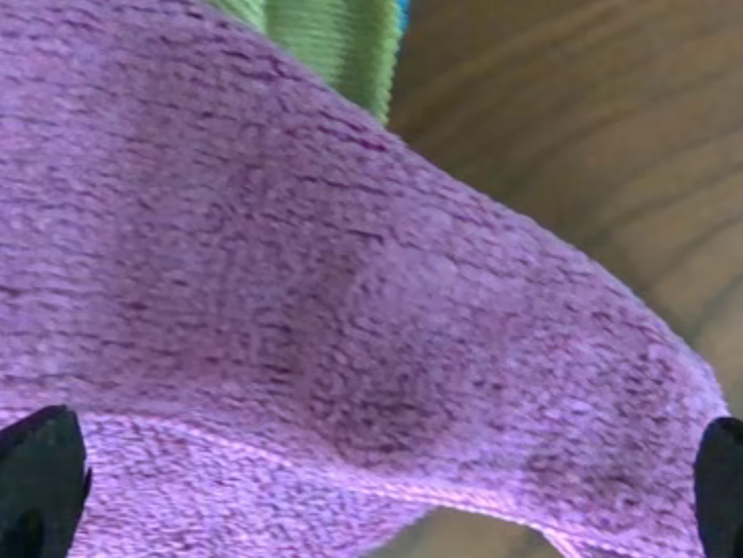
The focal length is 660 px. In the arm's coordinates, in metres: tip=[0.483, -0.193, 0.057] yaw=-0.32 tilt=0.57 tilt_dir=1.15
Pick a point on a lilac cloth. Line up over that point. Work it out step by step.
Lilac cloth: at (80, 214)
Where the gripper would land: (375, 435)
Gap right in the picture ≈ -0.054 m
Gap up in the picture ≈ 0.039 m
Picture right, in the arm's axes = (cos(yaw), sin(yaw)) = (cos(-0.32), sin(-0.32)) = (0.949, -0.315)
Picture up, in the arm's axes = (-sin(yaw), cos(yaw)) = (0.315, 0.949)
Move = gap right * picture right + gap up * picture up = -0.054 * (0.949, -0.315) + 0.039 * (0.315, 0.949) = (-0.039, 0.054) m
Target = tip + move = (0.483, -0.193) + (-0.039, 0.054) = (0.444, -0.139) m
Distance to move = sqrt((-0.039)^2 + 0.054^2) = 0.067 m
Lined up to begin with (within 0.02 m)? 0.067 >= 0.02, so no
